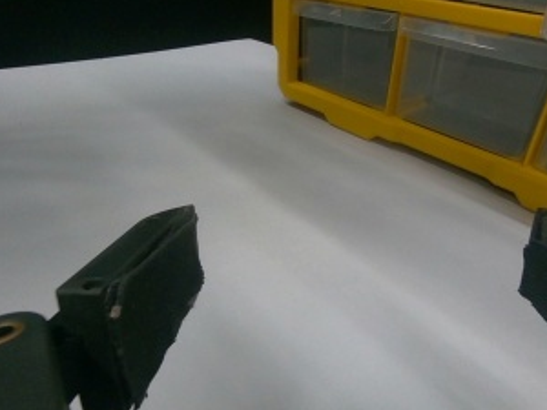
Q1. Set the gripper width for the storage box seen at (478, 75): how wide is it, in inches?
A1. 4.2 in

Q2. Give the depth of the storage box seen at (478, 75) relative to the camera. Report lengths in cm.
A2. 28.3 cm

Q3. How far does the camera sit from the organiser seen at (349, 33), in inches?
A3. 13.7 in

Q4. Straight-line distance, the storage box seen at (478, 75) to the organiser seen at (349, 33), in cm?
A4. 12.5 cm

